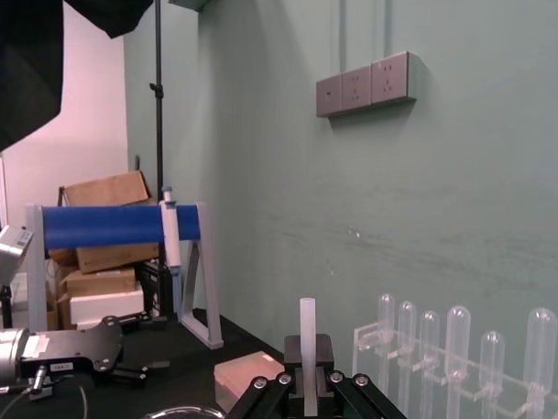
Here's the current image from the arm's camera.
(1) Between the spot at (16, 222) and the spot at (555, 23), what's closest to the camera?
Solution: the spot at (555, 23)
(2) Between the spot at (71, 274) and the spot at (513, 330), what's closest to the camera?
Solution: the spot at (513, 330)
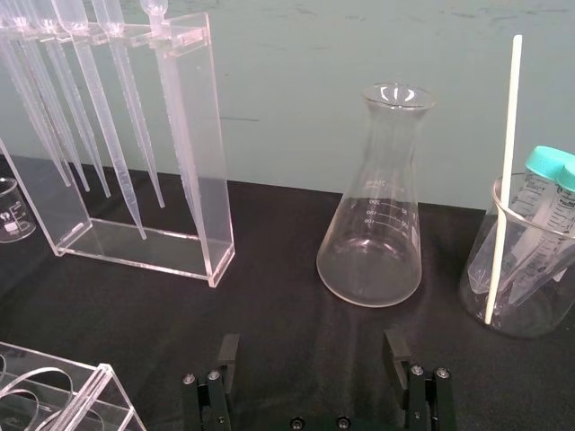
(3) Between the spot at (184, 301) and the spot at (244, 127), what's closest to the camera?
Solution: the spot at (184, 301)
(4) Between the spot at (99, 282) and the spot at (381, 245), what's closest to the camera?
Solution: the spot at (381, 245)
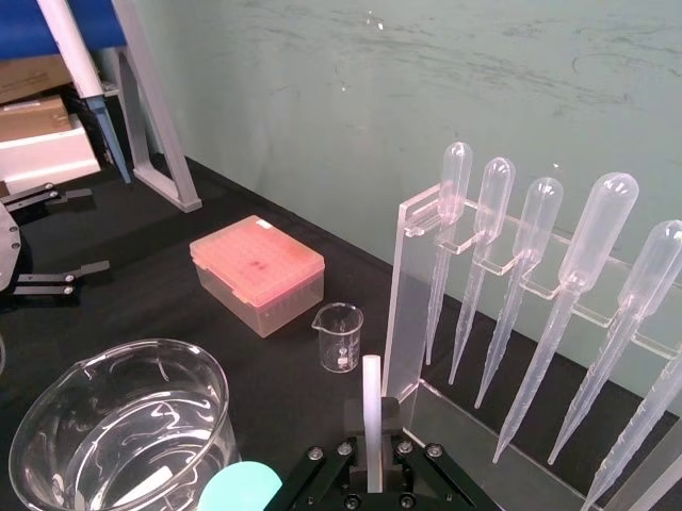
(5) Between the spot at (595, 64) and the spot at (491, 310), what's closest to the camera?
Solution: the spot at (595, 64)
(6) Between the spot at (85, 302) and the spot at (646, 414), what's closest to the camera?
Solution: the spot at (646, 414)
